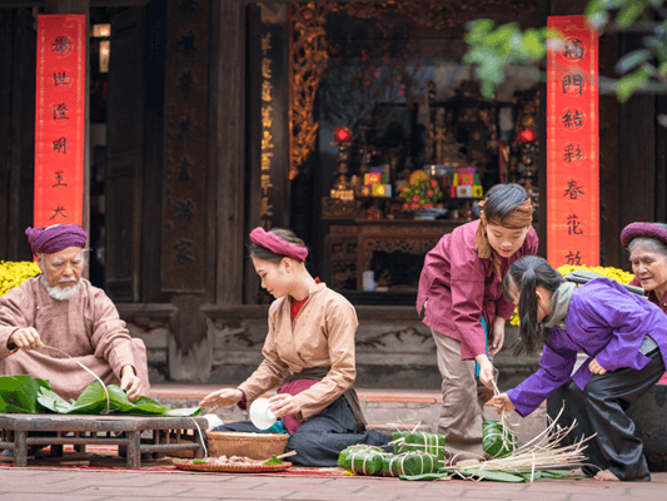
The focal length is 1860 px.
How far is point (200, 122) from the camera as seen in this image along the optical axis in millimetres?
15610

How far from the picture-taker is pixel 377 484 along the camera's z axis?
726 centimetres

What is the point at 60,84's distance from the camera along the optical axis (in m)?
13.8

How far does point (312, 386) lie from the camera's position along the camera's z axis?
27.9ft

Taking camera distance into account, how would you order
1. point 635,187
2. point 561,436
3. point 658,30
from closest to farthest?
point 658,30, point 561,436, point 635,187

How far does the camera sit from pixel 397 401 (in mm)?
12226

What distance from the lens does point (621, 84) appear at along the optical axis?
7.56ft

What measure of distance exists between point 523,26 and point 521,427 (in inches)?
343

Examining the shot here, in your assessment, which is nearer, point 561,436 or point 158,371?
point 561,436

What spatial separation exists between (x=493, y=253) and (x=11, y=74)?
9017 millimetres

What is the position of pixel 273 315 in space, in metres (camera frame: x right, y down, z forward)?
(-0.29, 0.32, 9.13)

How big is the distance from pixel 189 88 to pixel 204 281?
165 centimetres

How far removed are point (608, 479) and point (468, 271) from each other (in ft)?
4.42

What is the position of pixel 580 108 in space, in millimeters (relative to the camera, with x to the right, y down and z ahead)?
(1748, -1007, 13218)

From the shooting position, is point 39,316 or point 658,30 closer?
point 658,30

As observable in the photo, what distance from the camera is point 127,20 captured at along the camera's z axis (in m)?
16.7

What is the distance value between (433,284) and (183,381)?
20.9ft

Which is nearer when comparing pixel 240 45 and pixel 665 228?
pixel 665 228

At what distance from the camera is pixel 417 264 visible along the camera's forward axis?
2219 cm

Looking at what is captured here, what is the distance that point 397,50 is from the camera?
74.7ft

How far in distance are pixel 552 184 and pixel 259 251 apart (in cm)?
496

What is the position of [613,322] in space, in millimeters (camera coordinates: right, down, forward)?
(1185, 304, 7882)

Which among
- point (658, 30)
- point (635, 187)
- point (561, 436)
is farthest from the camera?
point (635, 187)
